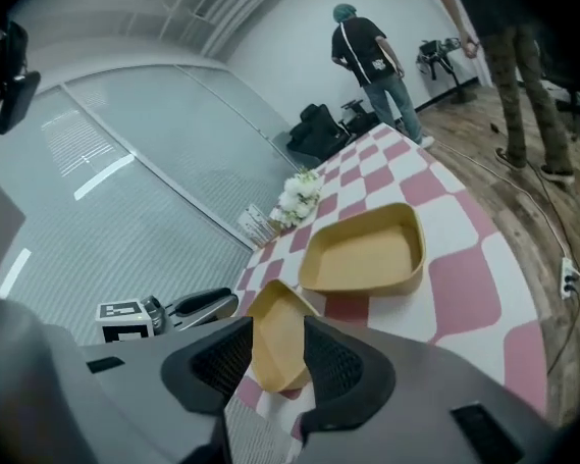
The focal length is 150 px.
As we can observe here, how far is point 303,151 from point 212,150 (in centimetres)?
102.5

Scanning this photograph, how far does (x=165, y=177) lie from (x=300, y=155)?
154.5cm

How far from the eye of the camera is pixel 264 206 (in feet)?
2.973

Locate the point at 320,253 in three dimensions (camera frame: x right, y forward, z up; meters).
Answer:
(0.054, 0.267, -0.038)

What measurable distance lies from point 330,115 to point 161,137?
2.225 meters

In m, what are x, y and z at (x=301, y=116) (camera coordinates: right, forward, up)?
(0.190, 2.035, 1.748)

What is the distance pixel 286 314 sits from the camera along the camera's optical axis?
23.4 cm

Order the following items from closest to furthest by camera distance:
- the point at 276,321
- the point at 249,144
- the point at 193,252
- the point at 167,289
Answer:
the point at 276,321, the point at 167,289, the point at 193,252, the point at 249,144

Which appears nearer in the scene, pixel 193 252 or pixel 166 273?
pixel 166 273

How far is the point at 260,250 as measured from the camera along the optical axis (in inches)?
20.00

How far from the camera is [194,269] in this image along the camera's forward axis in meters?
0.502

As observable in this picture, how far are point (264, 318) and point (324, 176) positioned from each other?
1.533 ft

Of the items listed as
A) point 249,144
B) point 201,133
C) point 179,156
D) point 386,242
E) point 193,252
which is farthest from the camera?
point 249,144

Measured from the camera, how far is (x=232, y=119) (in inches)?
42.04

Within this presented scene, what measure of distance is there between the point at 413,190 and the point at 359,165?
21.0 cm

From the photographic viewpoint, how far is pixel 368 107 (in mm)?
1795

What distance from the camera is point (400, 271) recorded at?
0.159 meters

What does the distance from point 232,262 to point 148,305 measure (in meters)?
0.472

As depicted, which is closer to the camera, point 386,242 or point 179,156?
point 386,242

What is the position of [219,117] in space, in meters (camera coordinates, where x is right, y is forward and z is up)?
(-0.522, 0.954, 0.882)

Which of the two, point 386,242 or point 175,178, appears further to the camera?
point 175,178

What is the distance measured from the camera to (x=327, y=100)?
1855 millimetres

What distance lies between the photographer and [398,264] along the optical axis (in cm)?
16.6
